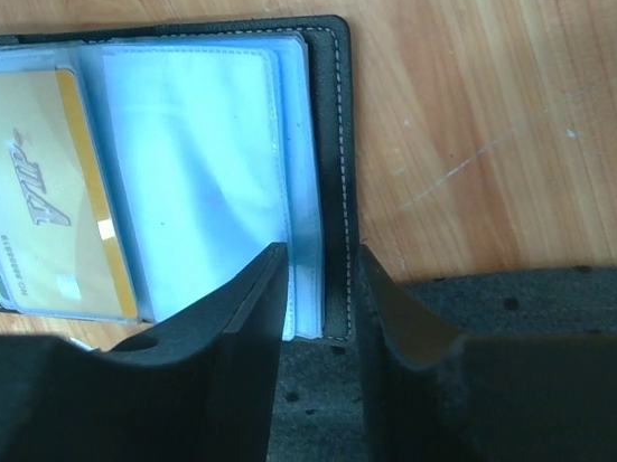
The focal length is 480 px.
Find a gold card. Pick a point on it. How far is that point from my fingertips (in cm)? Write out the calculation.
Where the fingertips would meet: at (318, 254), depth ≈ 14.9 cm
Gold card: at (16, 137), depth ≈ 15.1 cm
Ahead = object depth - fingertip depth = 15.1 - 14.9 = 0.2 cm
Right of the fingertips ≈ -9.6 cm
Down from the fingertips ≈ -3.7 cm
Distance = sqrt(ahead^2 + right^2 + down^2) = sqrt(0.2^2 + (-9.6)^2 + (-3.7)^2) = 10.3 cm
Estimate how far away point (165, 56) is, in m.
0.134
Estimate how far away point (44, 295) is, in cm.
17.5
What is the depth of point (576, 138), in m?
0.132
